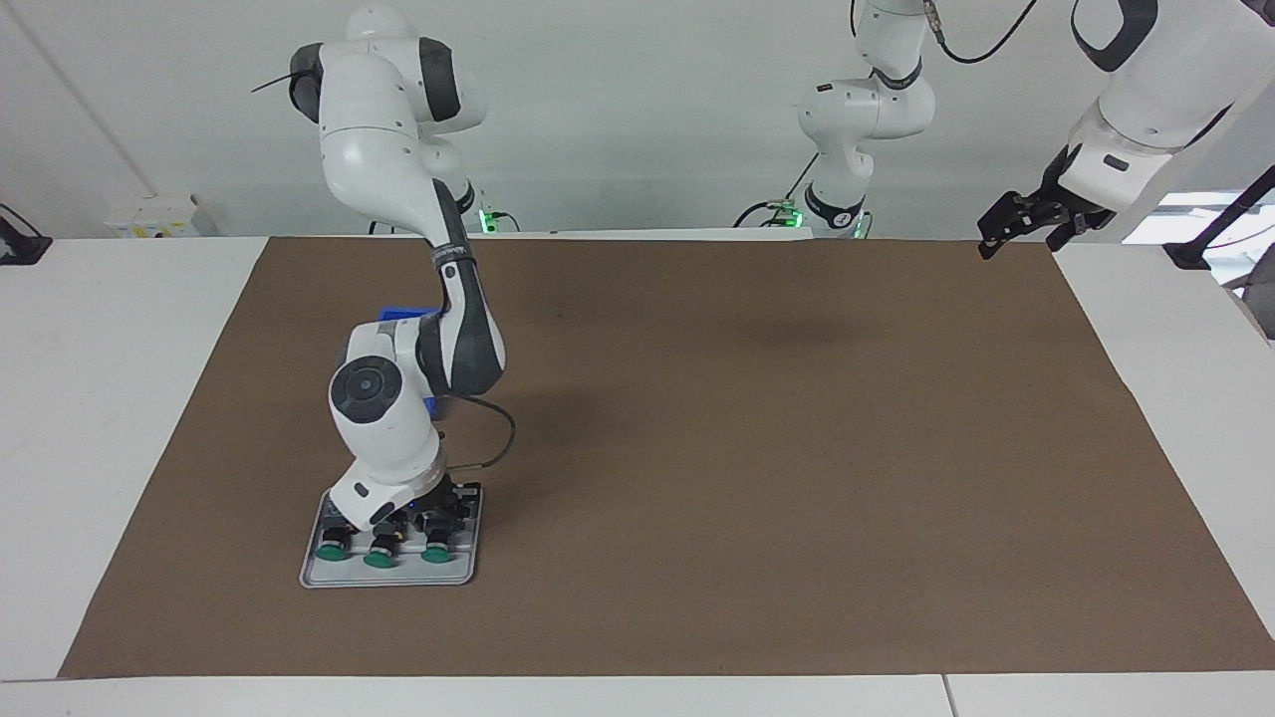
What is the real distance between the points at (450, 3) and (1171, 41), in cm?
141.2
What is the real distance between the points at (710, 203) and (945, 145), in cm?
71.8
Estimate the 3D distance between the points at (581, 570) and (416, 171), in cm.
56.2
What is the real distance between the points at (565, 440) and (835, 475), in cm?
42.5
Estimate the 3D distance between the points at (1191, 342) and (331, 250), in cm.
164.1
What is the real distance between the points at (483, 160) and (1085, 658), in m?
1.750
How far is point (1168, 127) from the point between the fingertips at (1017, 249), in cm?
23.5
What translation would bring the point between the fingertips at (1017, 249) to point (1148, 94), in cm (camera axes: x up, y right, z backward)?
9.4, -3.0, 23.4
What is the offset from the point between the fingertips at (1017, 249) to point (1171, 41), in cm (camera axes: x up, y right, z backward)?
12.5, -3.7, 26.5
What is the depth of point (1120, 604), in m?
0.848
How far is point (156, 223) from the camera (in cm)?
184.9
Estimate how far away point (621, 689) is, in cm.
77.2
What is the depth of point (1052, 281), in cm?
120.3
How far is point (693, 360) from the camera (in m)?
1.071
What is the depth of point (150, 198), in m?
1.846
